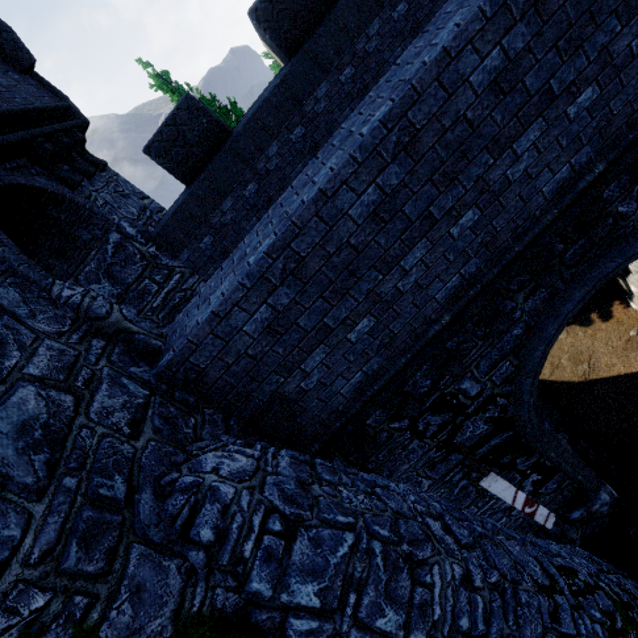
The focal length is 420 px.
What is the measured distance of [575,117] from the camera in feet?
15.7

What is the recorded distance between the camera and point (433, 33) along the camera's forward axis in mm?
4548

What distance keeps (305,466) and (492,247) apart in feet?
11.9

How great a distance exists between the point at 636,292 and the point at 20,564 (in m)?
14.7

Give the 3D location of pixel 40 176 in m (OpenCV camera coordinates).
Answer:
(-4.55, -2.33, 7.23)

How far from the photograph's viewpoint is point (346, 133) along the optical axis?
4871 mm

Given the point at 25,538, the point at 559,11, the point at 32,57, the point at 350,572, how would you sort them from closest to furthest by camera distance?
the point at 25,538, the point at 350,572, the point at 559,11, the point at 32,57

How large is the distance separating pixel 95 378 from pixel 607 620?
25.5 ft

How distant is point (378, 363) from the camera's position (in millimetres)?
5893

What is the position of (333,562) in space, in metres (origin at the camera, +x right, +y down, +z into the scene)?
(0.14, 2.26, 3.91)

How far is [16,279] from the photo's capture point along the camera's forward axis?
4876 mm

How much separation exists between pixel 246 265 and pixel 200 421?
198 cm

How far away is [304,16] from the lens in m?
7.41

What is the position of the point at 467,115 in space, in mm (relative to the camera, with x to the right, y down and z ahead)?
(1647, -2248, 4545)

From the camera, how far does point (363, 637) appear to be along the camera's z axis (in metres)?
3.84

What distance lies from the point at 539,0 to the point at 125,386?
5942 mm

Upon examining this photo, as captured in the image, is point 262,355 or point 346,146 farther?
point 262,355

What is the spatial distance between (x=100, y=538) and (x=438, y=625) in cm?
347

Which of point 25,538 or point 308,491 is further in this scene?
point 308,491

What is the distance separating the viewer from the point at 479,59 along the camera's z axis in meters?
4.31

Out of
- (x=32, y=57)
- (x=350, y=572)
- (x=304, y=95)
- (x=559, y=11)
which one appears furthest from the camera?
(x=32, y=57)

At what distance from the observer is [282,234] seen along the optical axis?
476 cm
